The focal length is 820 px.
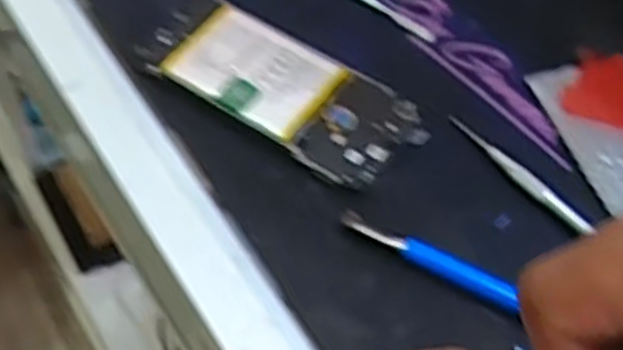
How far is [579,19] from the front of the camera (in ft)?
1.694

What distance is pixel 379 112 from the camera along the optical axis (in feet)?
1.516

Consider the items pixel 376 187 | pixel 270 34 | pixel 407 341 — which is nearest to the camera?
pixel 407 341

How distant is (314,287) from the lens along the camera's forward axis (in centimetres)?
40.9

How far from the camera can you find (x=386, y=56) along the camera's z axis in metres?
0.491

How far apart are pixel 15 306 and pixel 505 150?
1.244m

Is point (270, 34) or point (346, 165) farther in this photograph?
point (270, 34)

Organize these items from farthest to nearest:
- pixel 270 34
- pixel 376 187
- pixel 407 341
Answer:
pixel 270 34 > pixel 376 187 > pixel 407 341

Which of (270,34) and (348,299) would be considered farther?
(270,34)

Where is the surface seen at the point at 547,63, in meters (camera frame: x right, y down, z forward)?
(0.137, -0.065, 0.493)

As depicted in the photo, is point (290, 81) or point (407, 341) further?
point (290, 81)

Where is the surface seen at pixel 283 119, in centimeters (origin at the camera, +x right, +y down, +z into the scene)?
(-1.6, -3.1, 45.5)

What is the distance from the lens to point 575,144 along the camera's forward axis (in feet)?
1.528

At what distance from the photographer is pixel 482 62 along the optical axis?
0.496m

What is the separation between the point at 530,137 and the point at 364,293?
14.0 cm

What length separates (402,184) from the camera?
0.446 m

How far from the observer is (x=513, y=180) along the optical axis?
1.484 ft

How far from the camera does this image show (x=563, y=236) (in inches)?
17.04

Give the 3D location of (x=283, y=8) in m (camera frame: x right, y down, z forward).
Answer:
(-0.018, -0.105, 0.516)

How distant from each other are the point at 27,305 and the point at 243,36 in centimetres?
116.1

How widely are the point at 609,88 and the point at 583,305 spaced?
30.7 cm

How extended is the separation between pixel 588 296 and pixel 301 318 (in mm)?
214

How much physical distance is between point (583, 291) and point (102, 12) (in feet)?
1.233
